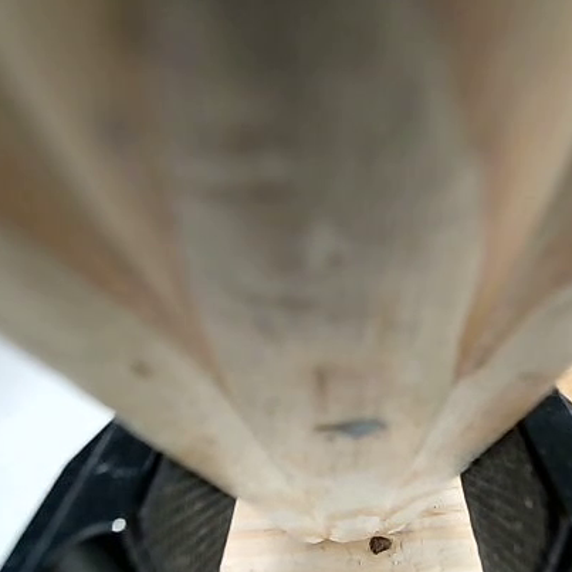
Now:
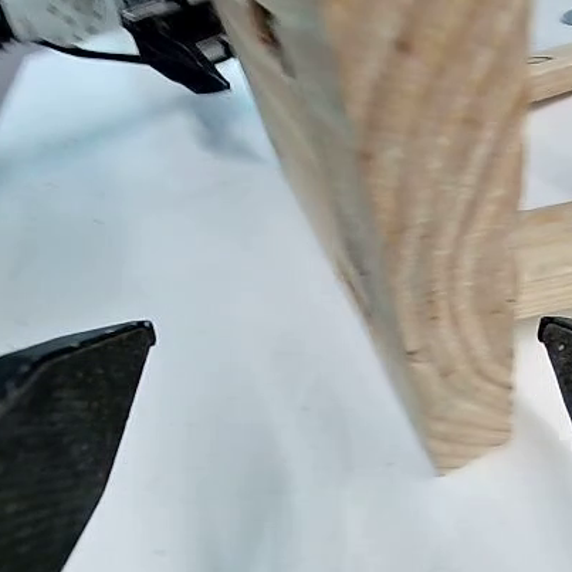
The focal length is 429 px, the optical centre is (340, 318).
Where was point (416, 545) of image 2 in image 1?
out of view
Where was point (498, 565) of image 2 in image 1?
out of view
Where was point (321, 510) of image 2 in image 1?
out of view
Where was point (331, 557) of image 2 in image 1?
out of view
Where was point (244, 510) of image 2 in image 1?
out of view
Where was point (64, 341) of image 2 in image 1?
on the gripper
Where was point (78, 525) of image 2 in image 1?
on the gripper
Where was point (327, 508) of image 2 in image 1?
out of view
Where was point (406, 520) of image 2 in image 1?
out of view
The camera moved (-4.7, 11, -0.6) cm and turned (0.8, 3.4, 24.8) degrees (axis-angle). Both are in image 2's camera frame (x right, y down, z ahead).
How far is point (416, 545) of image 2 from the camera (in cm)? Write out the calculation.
In image 1: out of view, so can't triangulate
Estimated depth ~ 12.0 cm
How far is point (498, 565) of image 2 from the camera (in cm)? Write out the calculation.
In image 1: out of view, so can't triangulate
Estimated depth ~ 11.3 cm
